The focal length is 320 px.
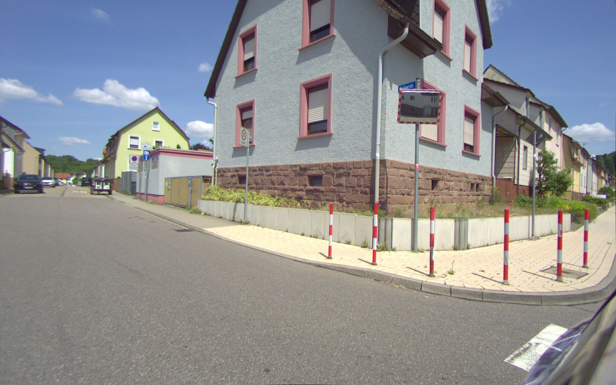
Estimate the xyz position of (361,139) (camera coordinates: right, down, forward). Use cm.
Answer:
(156, -128, 861)

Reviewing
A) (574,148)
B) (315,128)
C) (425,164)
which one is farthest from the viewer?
(574,148)

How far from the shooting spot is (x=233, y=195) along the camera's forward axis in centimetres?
1254

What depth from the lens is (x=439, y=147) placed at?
10302 millimetres

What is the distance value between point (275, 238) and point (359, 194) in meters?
2.52

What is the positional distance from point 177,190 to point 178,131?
29.9 m

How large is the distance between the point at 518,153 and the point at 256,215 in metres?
15.0

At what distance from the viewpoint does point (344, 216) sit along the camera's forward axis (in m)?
7.81

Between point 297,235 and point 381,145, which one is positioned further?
point 297,235

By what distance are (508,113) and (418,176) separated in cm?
1189

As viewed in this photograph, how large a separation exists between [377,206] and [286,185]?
391cm

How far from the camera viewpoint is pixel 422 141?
31.0ft

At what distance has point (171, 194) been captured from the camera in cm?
1786

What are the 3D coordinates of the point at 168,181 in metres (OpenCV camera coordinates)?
(-7.77, -0.39, 18.34)

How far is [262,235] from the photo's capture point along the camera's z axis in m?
8.69

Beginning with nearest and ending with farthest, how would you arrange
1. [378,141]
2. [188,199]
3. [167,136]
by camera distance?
1. [378,141]
2. [188,199]
3. [167,136]

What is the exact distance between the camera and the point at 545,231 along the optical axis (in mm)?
10212

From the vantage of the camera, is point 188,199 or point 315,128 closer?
point 315,128

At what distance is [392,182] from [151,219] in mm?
8668

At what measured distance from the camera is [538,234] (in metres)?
9.92

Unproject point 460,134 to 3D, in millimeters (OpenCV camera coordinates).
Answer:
(5681, -1901, 11539)

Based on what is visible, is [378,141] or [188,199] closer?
[378,141]

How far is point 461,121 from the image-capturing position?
1148 cm
